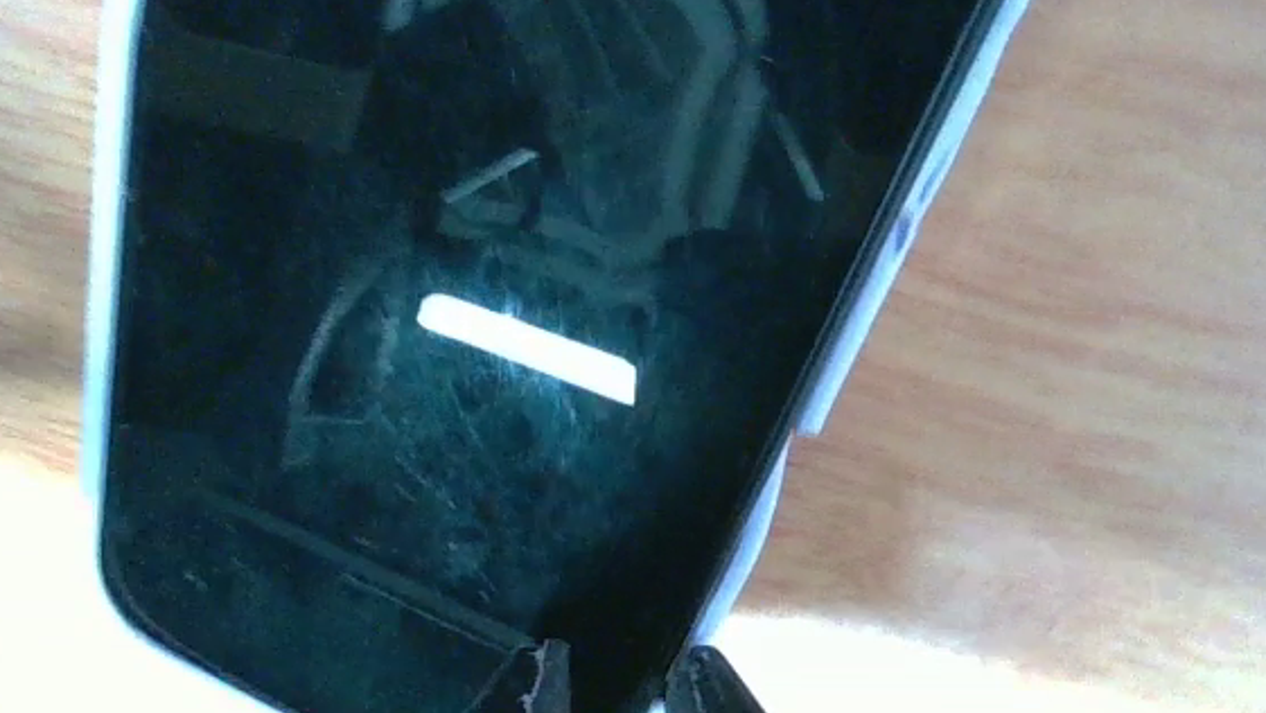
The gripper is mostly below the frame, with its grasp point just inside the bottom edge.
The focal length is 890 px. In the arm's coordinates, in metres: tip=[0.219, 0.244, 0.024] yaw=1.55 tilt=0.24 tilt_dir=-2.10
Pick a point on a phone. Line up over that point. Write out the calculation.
Phone: pixel (522, 163)
Where the gripper would land: (621, 672)
Gap right in the picture ≈ -0.009 m
Gap up in the picture ≈ 0.056 m
Picture right, in the arm's axes = (cos(yaw), sin(yaw)) = (cos(1.55), sin(1.55)) = (0.021, 1.000)
Picture up, in the arm's axes = (-sin(yaw), cos(yaw)) = (-1.000, 0.021)
Move = gap right × picture right + gap up × picture up = -0.009 × (0.021, 1.000) + 0.056 × (-1.000, 0.021) = (-0.056, -0.008) m
Goal = tip + move = (0.219, 0.244) + (-0.056, -0.008) = (0.163, 0.236) m
Length of the move = √((-0.056)² + (-0.008)²) = 0.057 m
Lined up before moving (within 0.02 m)? 0.057 ≥ 0.02, so no
